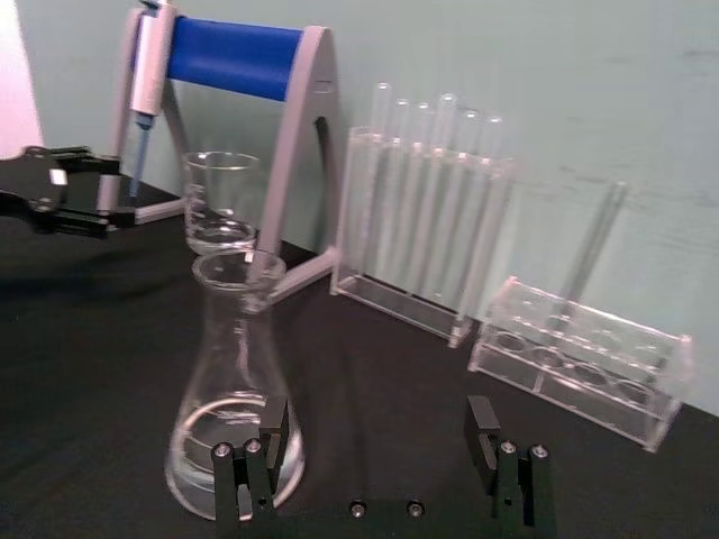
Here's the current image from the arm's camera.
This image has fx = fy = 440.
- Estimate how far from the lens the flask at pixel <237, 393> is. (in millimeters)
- 239 mm from the camera.
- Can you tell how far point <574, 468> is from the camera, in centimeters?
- The camera is 32.5 cm from point <574, 468>.
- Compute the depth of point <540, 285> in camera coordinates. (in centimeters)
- I'd estimate 45.2 cm.
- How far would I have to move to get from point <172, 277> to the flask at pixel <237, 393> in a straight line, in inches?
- Straight line: 12.0 in.
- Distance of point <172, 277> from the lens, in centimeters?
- Approximately 49.9 cm.
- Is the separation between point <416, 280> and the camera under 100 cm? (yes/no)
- yes
